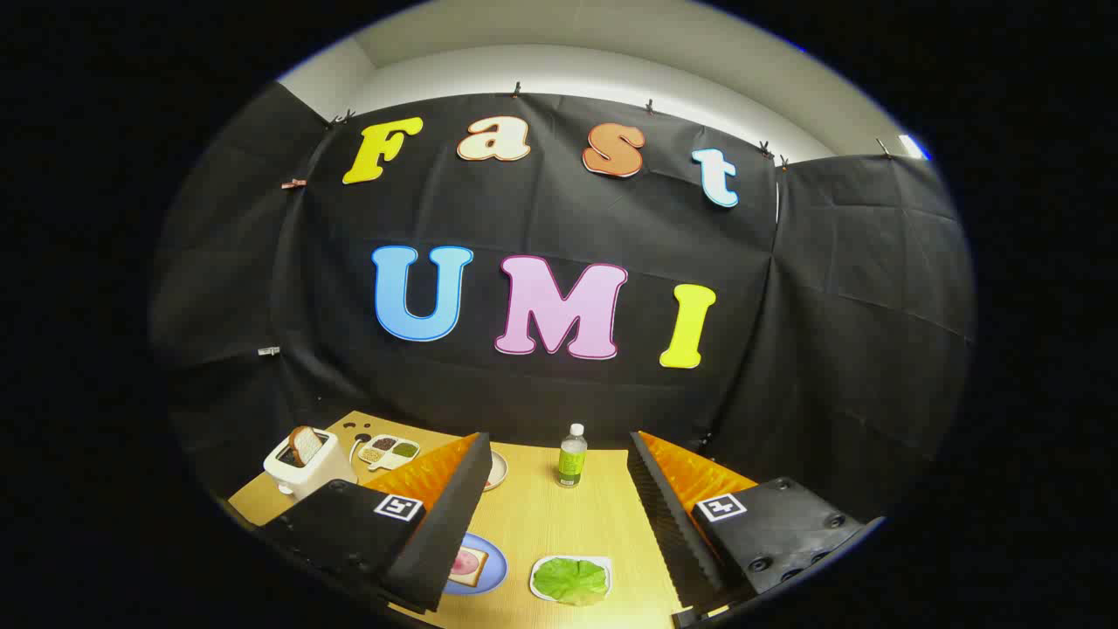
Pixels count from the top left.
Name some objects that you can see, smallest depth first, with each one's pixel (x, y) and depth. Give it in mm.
1. clear plastic bottle: [574, 446]; 589 mm
2. colorful letter cutout: [503, 138]; 704 mm
3. colorful letter cutout: [614, 151]; 735 mm
4. colorful letter cutout: [392, 263]; 746 mm
5. colorful letter cutout: [714, 169]; 761 mm
6. colorful letter cutout: [534, 293]; 795 mm
7. colorful letter cutout: [693, 300]; 839 mm

